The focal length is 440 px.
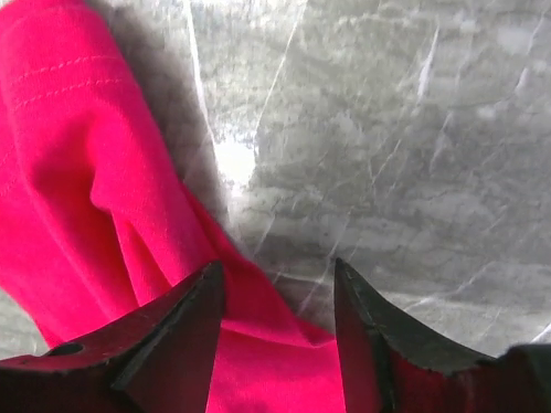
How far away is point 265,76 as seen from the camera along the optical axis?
0.409 ft

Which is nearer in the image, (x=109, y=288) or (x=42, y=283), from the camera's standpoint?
(x=109, y=288)

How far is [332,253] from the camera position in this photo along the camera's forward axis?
147 millimetres

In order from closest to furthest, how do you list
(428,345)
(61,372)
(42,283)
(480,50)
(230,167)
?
(61,372) → (428,345) → (480,50) → (230,167) → (42,283)

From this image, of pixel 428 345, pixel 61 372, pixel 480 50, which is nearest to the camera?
pixel 61 372

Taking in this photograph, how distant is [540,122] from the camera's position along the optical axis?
0.372 feet

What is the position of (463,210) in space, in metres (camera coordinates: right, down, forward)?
(0.057, 0.001, 0.130)

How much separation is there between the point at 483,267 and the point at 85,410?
0.123m

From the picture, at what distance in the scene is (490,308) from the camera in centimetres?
14.3

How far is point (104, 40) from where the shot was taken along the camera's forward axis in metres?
0.122

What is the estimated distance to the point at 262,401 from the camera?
17.4 centimetres

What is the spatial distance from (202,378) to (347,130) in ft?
0.261

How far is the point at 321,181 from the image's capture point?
0.136 metres

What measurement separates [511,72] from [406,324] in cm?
7.1

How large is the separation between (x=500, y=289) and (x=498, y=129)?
0.055 metres

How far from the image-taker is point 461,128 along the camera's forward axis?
11.9 cm

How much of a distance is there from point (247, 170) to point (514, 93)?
0.079m

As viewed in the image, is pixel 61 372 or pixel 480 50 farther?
pixel 480 50

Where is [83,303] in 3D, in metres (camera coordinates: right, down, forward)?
(-0.077, 0.039, 0.175)

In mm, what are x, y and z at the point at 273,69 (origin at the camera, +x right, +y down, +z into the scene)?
(-1, -39, 123)

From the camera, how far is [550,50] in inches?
4.15

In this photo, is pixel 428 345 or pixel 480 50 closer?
pixel 428 345
